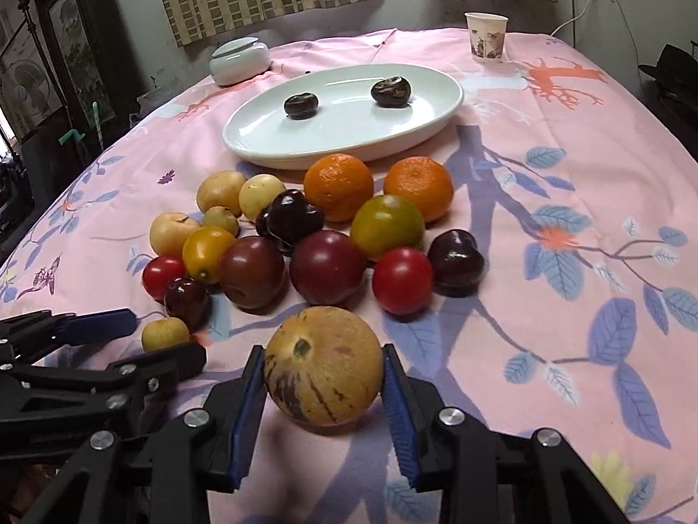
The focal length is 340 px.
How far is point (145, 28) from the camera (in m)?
1.19
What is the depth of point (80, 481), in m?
0.05
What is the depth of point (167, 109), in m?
0.60
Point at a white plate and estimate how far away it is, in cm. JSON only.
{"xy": [349, 121], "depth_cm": 33.0}
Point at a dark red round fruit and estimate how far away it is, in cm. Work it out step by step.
Location: (328, 264)
Opposite edges: (300, 241), (353, 294)
Size in the image = √((353 − 300)² + (294 − 241)²) = 75 px
Actual size ≈ 3.9 cm
Depth = focal length × actual size / size in the image = 340 × 3.9 / 75 = 17.7 cm
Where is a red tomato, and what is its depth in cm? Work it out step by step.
Location: (404, 273)
Opposite edges: (402, 247), (402, 315)
Size in the image = 315 − 247 = 68 px
Actual size ≈ 3.3 cm
Depth = focal length × actual size / size in the image = 340 × 3.3 / 68 = 16.5 cm
